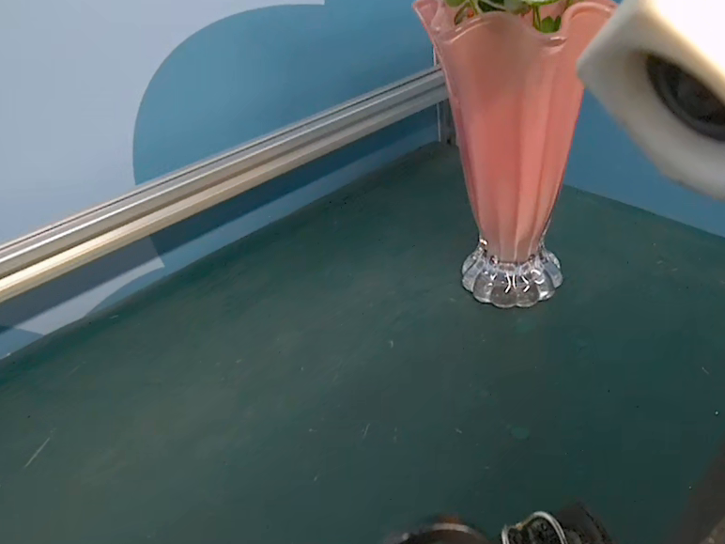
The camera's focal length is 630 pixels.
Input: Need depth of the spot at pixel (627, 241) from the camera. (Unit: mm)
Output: 519 millimetres
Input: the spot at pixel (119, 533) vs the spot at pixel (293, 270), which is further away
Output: the spot at pixel (293, 270)
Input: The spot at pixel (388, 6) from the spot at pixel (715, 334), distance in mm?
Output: 437 millimetres
